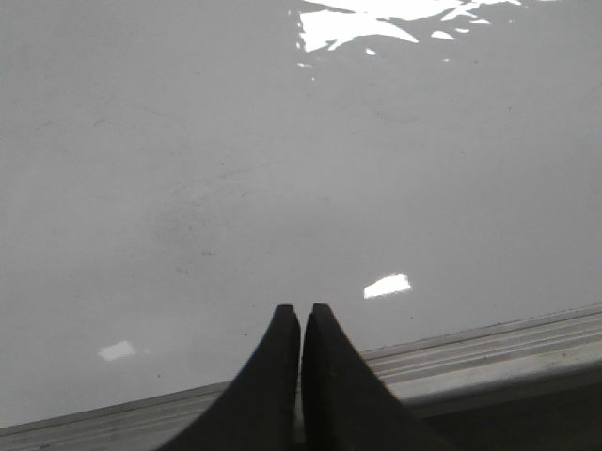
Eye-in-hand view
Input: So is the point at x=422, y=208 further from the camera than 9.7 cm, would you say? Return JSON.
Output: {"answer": true}
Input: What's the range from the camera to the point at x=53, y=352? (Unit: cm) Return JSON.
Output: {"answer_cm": 17.4}
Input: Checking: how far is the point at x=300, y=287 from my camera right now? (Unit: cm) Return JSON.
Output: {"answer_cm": 17.7}
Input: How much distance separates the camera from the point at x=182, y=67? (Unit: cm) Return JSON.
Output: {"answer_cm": 19.1}
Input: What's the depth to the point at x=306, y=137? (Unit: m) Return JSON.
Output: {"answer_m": 0.186}
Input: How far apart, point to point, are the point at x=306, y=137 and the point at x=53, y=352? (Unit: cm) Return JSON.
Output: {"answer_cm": 12.6}
